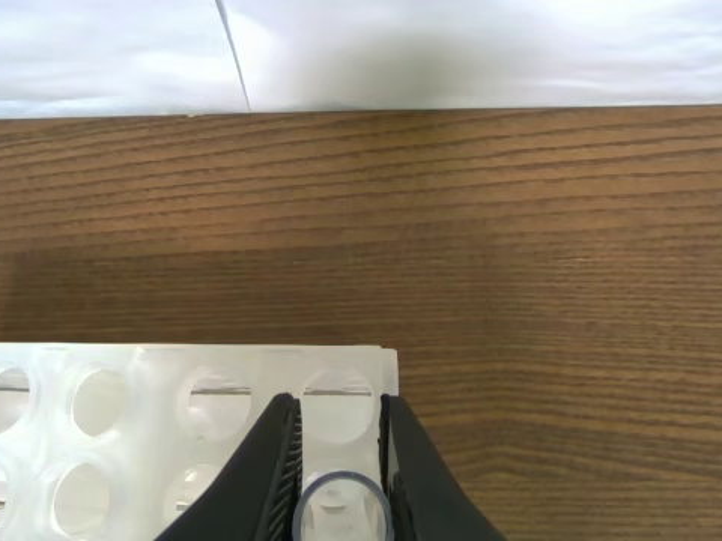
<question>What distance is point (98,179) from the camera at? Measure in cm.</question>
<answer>Approximately 25.1 cm.</answer>
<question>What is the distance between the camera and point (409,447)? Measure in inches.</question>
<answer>3.1 in.</answer>
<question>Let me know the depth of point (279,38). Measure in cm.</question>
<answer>22.1 cm.</answer>
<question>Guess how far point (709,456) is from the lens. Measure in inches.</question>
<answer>Looks like 8.1 in.</answer>
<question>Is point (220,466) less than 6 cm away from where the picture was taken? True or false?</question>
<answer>False.</answer>
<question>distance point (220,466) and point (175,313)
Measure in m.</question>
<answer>Approximately 0.121 m.</answer>
